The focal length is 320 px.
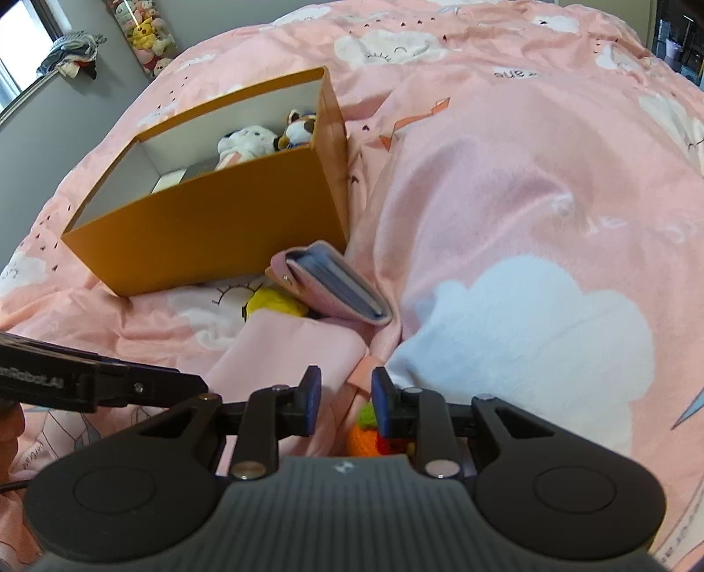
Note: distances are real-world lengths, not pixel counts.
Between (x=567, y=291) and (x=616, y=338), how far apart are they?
1.13 inches

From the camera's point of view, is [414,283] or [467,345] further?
[414,283]

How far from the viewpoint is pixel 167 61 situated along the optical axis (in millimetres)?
1429

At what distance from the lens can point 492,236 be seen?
0.503 feet

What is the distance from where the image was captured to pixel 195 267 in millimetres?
297

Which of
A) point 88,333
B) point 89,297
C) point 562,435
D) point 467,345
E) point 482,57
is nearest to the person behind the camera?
point 562,435

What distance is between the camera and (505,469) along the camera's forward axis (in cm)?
5.3

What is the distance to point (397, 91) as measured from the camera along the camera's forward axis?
36.1cm

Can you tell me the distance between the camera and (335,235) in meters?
0.27

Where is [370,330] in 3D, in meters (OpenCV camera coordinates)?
(0.017, 0.022, 0.220)

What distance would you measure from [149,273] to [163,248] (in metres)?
0.05

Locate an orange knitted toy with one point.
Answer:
[368, 432]

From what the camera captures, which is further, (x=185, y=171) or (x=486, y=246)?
(x=185, y=171)

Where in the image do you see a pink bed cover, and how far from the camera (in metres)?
[506,185], 0.156 metres

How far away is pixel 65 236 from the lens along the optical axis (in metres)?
0.24

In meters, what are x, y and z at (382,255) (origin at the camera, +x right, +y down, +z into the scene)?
(0.025, -0.028, 0.222)

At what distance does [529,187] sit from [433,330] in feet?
0.30

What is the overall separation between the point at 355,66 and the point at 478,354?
0.55m

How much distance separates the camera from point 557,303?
111mm
